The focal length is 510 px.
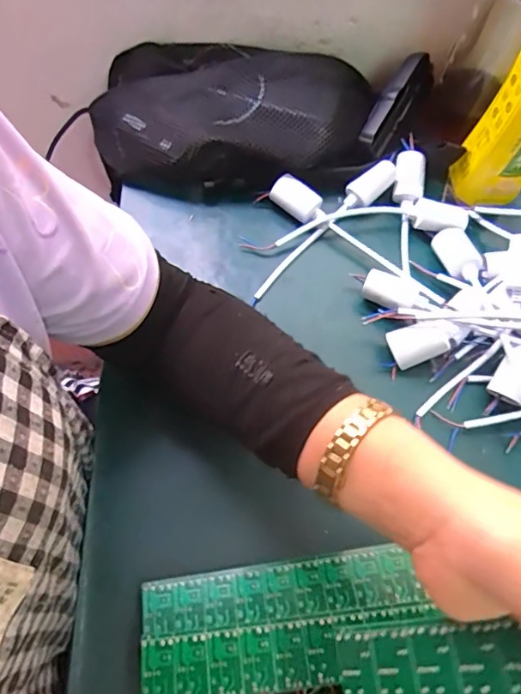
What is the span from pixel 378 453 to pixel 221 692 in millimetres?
186

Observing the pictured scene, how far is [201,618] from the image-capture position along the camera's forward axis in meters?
0.341

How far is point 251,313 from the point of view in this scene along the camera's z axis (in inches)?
13.35

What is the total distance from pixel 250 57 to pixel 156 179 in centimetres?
15.1

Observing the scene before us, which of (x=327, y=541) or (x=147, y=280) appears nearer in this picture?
(x=147, y=280)

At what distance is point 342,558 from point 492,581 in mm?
166

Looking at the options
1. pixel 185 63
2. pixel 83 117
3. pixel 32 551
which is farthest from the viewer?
pixel 83 117

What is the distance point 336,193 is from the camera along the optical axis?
497 millimetres

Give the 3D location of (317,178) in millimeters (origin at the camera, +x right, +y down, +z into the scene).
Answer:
(54, -164, 485)

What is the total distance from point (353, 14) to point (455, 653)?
52.0cm

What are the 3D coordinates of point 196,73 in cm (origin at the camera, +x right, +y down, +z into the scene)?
(-6.2, -26.9, 48.3)

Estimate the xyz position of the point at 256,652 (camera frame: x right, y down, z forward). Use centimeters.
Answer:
(-0.3, 19.1, 32.4)

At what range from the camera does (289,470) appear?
0.299m

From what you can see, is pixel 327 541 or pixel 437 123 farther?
pixel 437 123

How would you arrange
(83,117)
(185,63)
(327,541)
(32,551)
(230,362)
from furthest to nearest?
(83,117)
(185,63)
(327,541)
(230,362)
(32,551)

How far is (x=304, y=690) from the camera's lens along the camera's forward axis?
318mm

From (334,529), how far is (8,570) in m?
0.232

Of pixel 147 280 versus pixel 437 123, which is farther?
pixel 437 123

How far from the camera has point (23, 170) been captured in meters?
0.237

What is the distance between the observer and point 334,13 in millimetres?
479

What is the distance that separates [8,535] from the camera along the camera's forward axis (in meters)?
0.216

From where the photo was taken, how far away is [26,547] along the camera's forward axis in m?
0.226

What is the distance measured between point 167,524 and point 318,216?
29.8 centimetres
